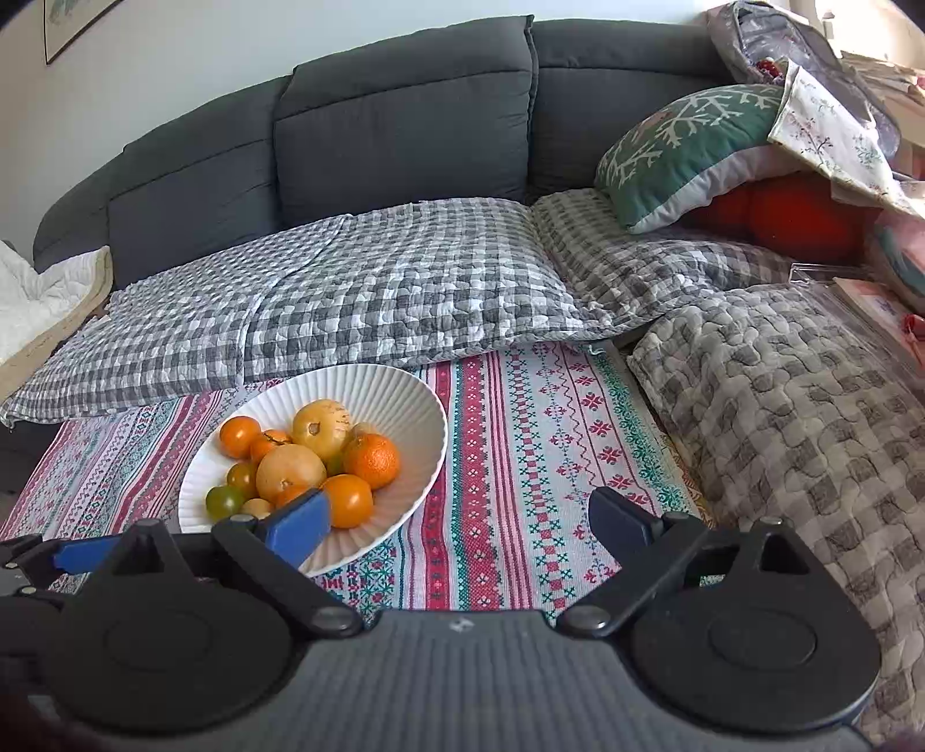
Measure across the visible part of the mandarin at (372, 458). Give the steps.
Physical size ≈ 3.9 cm
Endpoints: (347, 445), (398, 473)
Size in the image = sqrt((398 - 347)^2 + (473 - 445)^2) = 58 px
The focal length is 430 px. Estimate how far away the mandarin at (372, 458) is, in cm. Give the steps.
Depth = focal length * physical size / size in the image = 430 * 3.9 / 58 = 28.9 cm
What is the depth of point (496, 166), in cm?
77.0
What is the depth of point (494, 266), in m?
0.47
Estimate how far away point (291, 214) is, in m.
0.88
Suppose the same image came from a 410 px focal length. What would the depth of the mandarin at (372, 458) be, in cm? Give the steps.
Depth = focal length * physical size / size in the image = 410 * 3.9 / 58 = 27.6 cm
